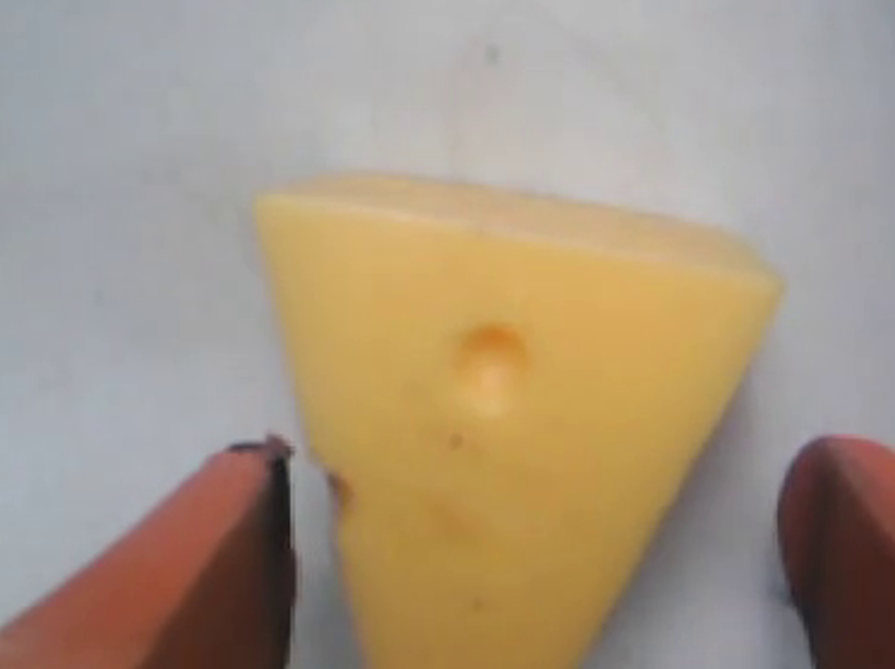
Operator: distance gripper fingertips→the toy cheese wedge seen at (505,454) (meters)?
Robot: 0.013 meters
